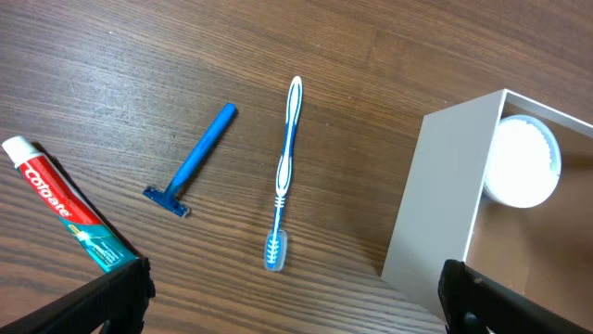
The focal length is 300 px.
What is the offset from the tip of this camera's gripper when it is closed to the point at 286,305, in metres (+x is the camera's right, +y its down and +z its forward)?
(-0.009, 0.101, 0.199)

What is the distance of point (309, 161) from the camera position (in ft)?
0.995

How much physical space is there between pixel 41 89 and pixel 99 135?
0.062m

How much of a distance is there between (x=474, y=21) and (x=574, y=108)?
0.559ft

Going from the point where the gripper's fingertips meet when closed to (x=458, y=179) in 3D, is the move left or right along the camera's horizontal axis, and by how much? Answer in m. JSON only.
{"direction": "right", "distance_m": 0.133}

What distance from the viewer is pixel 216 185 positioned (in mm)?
285

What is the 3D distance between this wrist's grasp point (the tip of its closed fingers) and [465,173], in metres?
0.199

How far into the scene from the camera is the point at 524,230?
1.145 ft

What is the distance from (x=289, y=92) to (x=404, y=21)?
6.16 inches

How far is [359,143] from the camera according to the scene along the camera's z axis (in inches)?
12.39

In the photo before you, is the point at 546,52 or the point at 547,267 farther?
the point at 546,52

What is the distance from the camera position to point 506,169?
255 mm

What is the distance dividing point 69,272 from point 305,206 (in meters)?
0.217

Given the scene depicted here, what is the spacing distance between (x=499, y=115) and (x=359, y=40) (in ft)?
0.528

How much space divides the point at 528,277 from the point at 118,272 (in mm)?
427

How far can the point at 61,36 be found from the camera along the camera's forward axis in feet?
0.867

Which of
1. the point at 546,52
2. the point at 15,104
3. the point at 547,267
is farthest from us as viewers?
the point at 546,52

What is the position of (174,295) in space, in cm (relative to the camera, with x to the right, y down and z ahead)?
(-11.2, 11.7, 27.5)

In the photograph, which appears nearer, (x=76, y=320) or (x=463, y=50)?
(x=76, y=320)

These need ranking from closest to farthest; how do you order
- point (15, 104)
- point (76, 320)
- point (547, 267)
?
point (76, 320) → point (15, 104) → point (547, 267)

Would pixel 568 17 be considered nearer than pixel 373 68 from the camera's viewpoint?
No

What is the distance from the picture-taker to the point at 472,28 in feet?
1.142

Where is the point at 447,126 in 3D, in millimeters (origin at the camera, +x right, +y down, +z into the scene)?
(140, -38, 276)

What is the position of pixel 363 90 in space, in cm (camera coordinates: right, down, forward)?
(7.1, -8.2, 31.8)

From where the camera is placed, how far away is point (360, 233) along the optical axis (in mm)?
311

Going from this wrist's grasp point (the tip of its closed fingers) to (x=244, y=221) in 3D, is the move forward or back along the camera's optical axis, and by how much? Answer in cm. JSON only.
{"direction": "forward", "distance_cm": 19.4}

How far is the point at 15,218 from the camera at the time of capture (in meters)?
0.252
